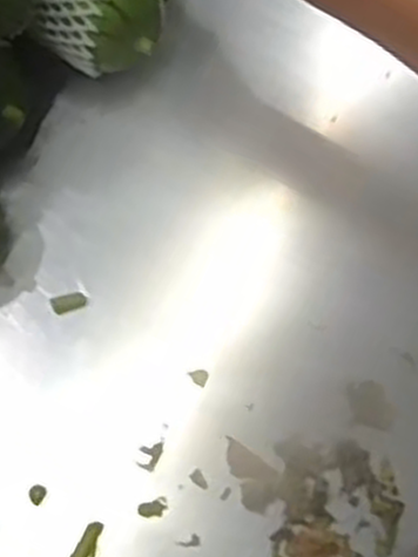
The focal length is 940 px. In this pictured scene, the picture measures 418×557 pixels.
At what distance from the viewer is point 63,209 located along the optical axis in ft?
2.010

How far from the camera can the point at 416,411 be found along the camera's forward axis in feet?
1.799

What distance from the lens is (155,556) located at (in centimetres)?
53.7

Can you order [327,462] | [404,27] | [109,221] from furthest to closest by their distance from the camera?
[109,221] → [327,462] → [404,27]

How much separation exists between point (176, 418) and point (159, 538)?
7.0cm

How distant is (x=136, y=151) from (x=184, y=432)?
0.190 meters

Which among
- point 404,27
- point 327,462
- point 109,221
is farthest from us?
point 109,221

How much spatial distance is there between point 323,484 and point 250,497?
4.3 cm

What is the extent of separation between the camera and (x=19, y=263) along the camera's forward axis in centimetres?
60.8

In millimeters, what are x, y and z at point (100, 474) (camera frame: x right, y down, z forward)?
(-63, 115, 556)

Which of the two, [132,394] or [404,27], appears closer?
[404,27]

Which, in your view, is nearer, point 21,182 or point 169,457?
point 169,457

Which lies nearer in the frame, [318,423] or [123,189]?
[318,423]

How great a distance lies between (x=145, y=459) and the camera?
1.827 ft

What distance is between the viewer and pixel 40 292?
23.34 inches

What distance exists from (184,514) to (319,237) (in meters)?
0.187

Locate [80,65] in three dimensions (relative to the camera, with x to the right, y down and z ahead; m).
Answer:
(-0.082, -0.137, 0.603)

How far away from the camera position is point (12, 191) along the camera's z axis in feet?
2.034

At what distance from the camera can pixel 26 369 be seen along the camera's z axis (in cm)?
58.1

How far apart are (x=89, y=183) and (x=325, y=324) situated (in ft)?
0.593

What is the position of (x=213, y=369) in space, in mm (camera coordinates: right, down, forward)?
(3, 55, 570)

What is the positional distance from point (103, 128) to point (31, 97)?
2.31 inches

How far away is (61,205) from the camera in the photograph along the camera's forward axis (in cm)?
61.4
